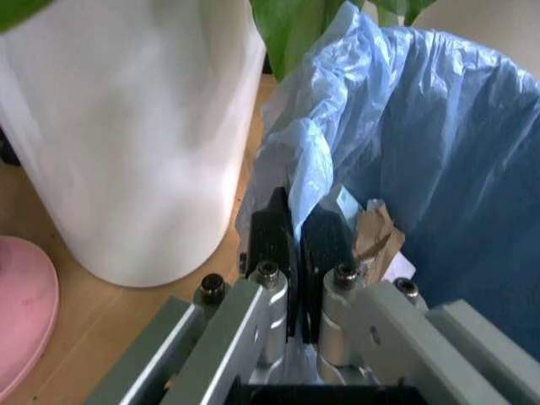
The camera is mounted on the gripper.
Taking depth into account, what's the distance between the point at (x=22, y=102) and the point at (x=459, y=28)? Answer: About 70.2 cm, straight-line.
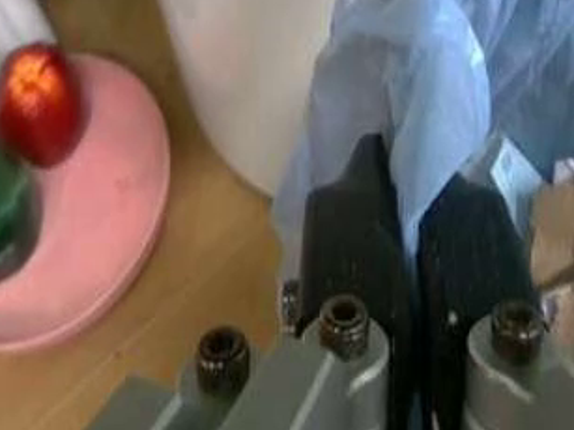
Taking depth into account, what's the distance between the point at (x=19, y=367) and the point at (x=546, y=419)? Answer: About 49.7 cm, straight-line.
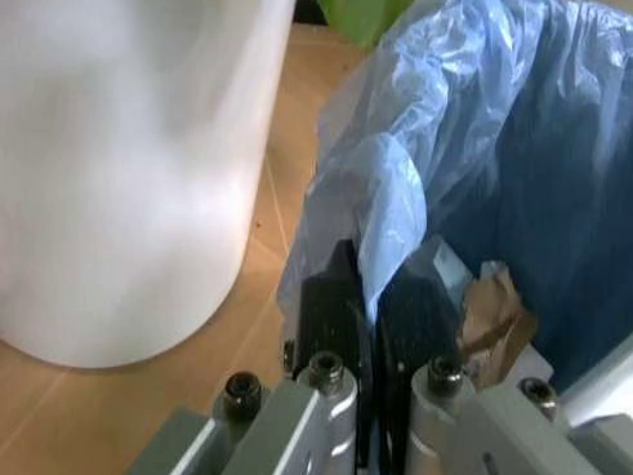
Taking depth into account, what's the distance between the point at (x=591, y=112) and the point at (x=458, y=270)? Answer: About 10.8 cm, straight-line.
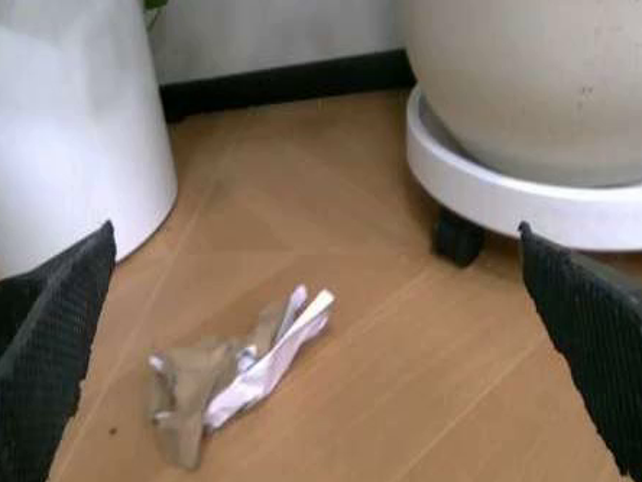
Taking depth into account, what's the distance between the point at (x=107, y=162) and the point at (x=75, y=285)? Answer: About 63.9 cm, straight-line.
